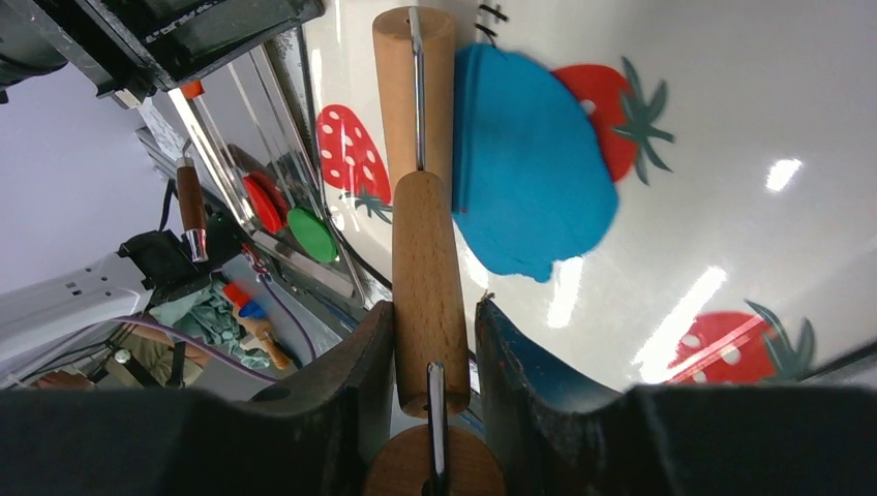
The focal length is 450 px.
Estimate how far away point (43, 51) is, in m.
0.20
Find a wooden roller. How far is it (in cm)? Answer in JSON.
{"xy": [391, 28], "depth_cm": 16.3}
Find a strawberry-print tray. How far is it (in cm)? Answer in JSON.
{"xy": [717, 293], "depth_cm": 16.5}
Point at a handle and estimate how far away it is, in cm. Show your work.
Pixel: (427, 291)
Edges: (393, 296), (461, 291)
Size in pixels = √((461 − 393)² + (296 − 291)²) = 68 px
Physical size ≈ 2.2 cm
Depth = focal length × physical size / size in pixels = 450 × 2.2 / 68 = 14.6 cm
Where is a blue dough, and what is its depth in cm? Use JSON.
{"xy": [534, 190], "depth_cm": 19.7}
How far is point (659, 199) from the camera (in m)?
0.16
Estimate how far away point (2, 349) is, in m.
0.41
